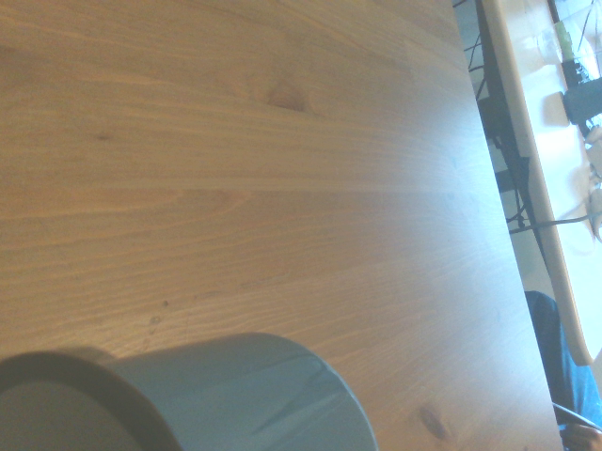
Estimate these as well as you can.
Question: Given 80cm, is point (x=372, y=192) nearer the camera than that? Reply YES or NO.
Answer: YES

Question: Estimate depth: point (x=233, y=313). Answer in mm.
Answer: It's about 242mm away.

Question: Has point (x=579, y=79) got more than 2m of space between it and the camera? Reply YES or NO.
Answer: NO

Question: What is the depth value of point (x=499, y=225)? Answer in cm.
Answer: I'd say 59.1cm.

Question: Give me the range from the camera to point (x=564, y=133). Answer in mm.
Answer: About 963mm.

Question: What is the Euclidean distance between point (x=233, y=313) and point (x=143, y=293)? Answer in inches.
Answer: 1.9in

